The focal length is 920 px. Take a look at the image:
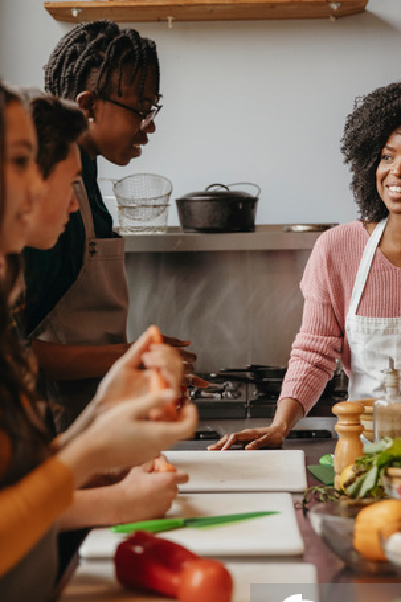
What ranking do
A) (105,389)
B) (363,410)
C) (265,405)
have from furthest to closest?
(265,405) → (363,410) → (105,389)

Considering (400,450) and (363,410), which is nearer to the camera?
(400,450)

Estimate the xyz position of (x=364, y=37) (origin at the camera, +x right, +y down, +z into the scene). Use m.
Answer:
(0.58, -0.93, 3.22)

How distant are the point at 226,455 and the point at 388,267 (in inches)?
27.1

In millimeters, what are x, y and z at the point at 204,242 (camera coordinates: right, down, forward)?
(13, -188, 2955)

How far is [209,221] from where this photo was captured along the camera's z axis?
9.69 feet

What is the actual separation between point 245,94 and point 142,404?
2.47 m

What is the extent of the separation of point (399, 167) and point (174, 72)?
1366 mm

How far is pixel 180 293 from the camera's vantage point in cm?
322

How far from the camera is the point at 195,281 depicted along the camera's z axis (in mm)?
3218

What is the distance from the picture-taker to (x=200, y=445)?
1882 millimetres

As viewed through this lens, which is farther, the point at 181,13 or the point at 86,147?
the point at 181,13

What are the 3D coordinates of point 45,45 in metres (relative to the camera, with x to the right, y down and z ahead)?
(-0.55, -0.91, 3.25)

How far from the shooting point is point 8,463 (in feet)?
3.12

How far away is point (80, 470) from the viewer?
93 cm

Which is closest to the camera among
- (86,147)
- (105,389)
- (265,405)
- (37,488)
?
(37,488)

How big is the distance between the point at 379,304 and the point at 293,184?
1.22 meters

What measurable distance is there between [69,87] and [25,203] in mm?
1158

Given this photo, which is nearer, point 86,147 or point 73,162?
point 73,162

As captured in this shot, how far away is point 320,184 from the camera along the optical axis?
129 inches

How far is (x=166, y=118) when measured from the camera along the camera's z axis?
10.7 ft

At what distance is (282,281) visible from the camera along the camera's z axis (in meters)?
3.22

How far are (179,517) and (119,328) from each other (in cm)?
82
